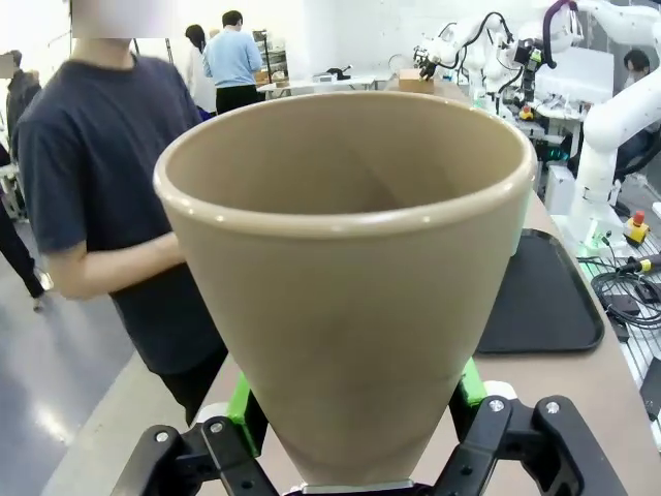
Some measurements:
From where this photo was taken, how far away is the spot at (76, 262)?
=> 49.3 cm
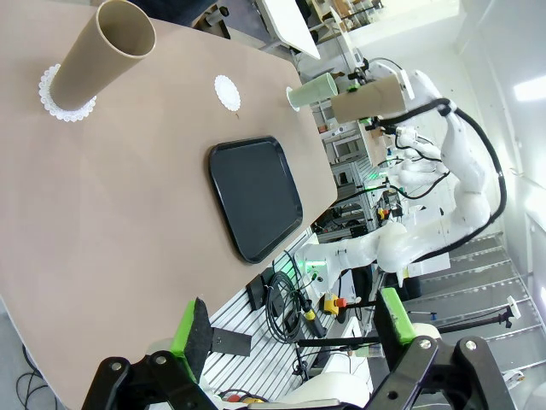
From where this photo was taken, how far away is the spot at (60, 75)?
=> 30.3 cm
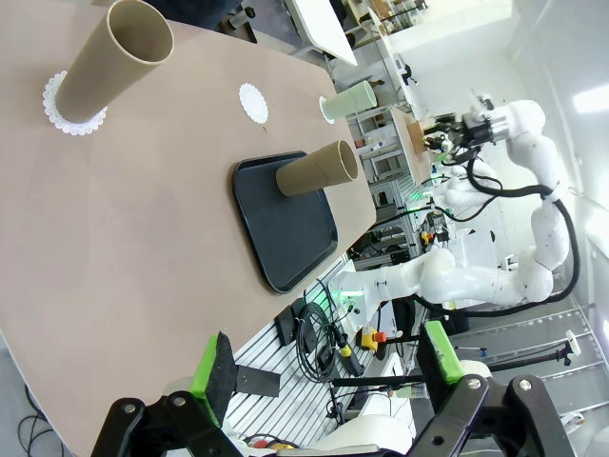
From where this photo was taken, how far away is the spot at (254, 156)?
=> 67.9 cm
